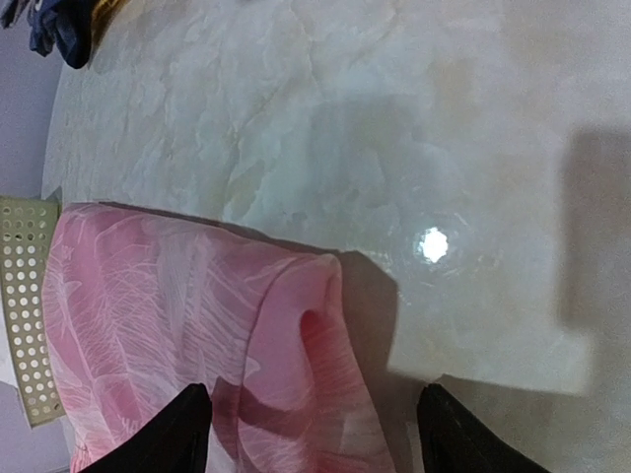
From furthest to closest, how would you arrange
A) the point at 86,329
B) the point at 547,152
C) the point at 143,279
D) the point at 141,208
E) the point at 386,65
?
1. the point at 141,208
2. the point at 86,329
3. the point at 143,279
4. the point at 386,65
5. the point at 547,152

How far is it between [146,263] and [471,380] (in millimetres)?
128

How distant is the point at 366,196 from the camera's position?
107 millimetres

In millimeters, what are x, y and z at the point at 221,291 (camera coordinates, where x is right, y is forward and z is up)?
(-29, 101, -19)

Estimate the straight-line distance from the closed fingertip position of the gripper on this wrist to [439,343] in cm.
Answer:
4.2

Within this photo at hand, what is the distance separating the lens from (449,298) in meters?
0.092

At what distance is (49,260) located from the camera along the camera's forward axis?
7.52 inches

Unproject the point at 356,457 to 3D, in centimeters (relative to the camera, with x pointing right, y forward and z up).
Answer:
(1.4, 9.1, -7.3)

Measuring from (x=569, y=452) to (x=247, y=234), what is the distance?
0.144 m

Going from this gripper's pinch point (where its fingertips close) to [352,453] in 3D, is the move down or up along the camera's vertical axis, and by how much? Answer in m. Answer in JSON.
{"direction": "down", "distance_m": 0.018}

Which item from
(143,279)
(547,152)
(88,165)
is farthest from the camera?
(88,165)

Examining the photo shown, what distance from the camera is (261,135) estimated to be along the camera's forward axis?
134 millimetres

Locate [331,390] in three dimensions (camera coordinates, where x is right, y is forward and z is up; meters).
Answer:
(0.006, 0.093, -0.048)

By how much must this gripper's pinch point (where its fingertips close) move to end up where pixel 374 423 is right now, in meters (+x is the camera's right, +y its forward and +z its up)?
(0.019, 0.002, -0.009)

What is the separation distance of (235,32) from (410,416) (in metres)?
0.184

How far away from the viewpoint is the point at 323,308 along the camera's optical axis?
9.3 cm

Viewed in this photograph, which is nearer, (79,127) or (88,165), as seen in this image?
(88,165)

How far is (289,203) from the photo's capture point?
12.5 cm

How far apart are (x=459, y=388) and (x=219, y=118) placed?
0.488 feet

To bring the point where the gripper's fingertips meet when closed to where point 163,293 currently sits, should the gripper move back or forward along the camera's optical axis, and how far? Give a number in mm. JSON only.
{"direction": "forward", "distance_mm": 26}

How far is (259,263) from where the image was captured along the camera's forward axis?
100mm

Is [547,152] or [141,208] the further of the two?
[141,208]

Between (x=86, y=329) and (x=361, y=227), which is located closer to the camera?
(x=361, y=227)

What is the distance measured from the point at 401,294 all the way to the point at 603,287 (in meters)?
0.061

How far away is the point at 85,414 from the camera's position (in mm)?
168

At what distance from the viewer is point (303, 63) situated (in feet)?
0.399

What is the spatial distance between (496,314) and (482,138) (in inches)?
1.99
